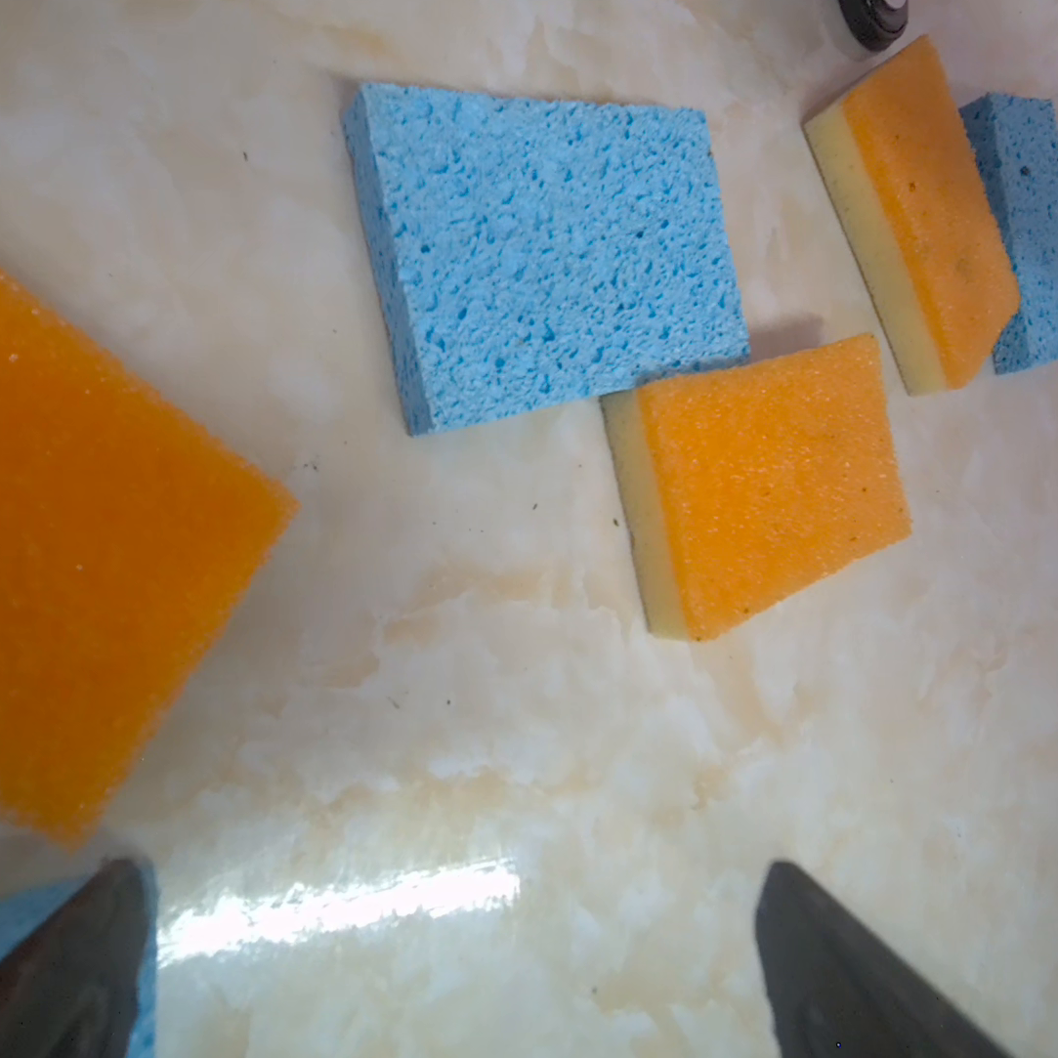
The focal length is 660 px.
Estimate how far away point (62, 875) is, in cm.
12.5
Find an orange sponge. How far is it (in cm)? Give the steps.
Position in the image: (753, 453)
Endpoints: (737, 369), (787, 595)
Size in the image = sqrt((787 - 737)^2 + (595 - 369)^2) = 231 px
Actual size ≈ 6.7 cm
Depth = focal length * actual size / size in the image = 660 * 6.7 / 231 = 19.1 cm
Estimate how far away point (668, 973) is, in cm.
19.7
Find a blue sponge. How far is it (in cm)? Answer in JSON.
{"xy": [544, 213], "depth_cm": 17.3}
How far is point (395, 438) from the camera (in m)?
0.164
